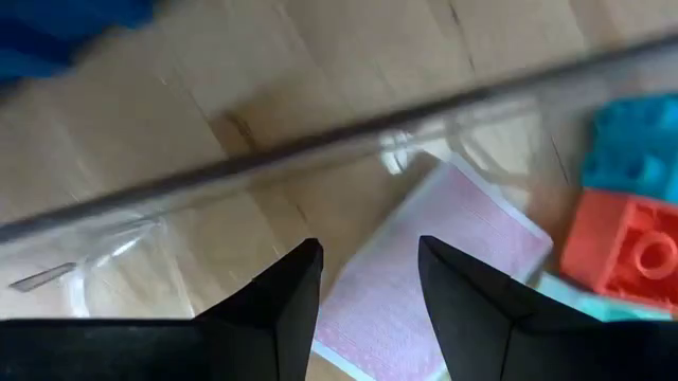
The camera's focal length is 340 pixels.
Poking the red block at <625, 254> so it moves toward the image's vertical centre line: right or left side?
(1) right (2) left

1

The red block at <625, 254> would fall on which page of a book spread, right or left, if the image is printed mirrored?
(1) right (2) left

2

